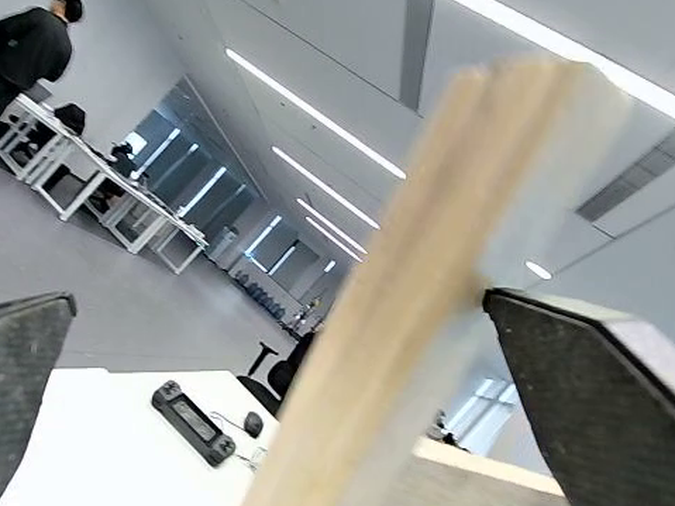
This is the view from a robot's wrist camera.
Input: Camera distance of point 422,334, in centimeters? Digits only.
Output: 10.2
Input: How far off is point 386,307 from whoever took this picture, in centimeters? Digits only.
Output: 11.4
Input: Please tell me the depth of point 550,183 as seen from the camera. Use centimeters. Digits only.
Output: 10.4
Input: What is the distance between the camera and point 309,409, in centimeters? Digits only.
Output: 12.8
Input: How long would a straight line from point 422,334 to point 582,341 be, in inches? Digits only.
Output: 1.4
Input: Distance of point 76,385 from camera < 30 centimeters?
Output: No
